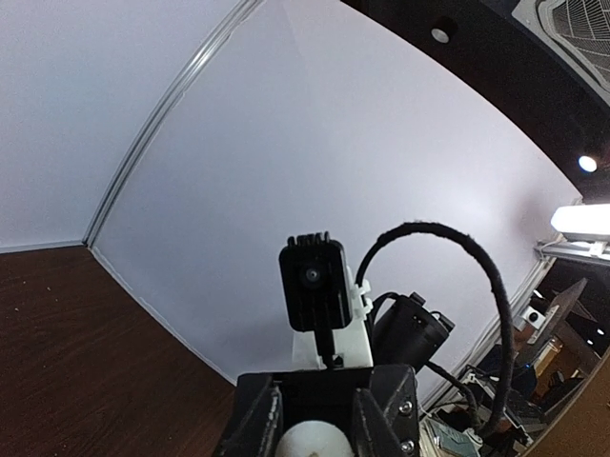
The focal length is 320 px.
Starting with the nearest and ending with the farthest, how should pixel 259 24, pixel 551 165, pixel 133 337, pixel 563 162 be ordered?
pixel 133 337
pixel 551 165
pixel 259 24
pixel 563 162

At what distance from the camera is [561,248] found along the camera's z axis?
571mm

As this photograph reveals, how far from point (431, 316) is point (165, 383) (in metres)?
0.567

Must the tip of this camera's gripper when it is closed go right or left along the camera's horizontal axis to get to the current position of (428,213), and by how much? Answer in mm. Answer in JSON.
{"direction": "right", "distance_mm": 264}

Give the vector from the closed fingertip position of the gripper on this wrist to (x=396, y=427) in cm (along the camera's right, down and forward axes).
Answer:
(4.0, 4.1, 4.5)

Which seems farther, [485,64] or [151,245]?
[485,64]

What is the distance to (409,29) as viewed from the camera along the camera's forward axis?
2.153 metres

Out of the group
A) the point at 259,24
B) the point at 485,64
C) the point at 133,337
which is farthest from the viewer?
the point at 485,64

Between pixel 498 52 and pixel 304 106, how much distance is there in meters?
2.076

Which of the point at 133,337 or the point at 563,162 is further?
the point at 563,162

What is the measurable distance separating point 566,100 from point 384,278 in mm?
2276

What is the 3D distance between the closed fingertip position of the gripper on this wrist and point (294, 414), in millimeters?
79

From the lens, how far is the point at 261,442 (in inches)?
2.51

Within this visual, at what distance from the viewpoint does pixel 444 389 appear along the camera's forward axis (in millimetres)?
698

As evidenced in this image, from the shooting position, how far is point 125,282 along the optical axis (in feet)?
2.609

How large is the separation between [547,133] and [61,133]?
9.950ft

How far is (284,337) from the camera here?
0.753 m

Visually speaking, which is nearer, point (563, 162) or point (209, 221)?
point (209, 221)

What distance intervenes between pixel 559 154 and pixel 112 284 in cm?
311.4

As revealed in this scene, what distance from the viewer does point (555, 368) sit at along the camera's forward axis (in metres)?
2.811

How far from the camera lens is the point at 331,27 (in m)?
0.714

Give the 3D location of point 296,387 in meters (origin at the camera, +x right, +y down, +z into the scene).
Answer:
(-0.009, 0.082, 0.163)

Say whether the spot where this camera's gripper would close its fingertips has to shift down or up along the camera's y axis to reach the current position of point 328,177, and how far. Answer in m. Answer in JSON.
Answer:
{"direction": "up", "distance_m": 0.193}

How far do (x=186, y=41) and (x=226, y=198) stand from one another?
16.98 inches

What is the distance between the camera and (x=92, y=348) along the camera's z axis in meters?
0.497

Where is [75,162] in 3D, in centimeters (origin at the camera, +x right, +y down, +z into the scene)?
(-55.8, -17.9, 59.9)

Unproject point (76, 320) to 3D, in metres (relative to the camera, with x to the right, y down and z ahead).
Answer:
(-0.486, 0.168, 0.522)
